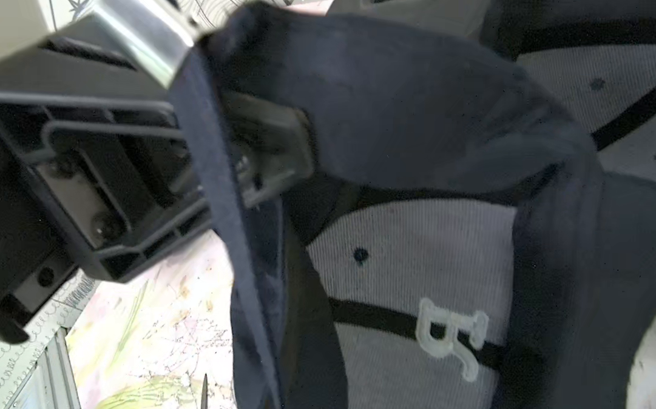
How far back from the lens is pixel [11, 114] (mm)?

94 millimetres

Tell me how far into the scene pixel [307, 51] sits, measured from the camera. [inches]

3.5 inches

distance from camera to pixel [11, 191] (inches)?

4.1 inches

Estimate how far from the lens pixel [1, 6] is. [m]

0.112 metres

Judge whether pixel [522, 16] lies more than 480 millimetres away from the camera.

No

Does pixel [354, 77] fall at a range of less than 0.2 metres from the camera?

Yes

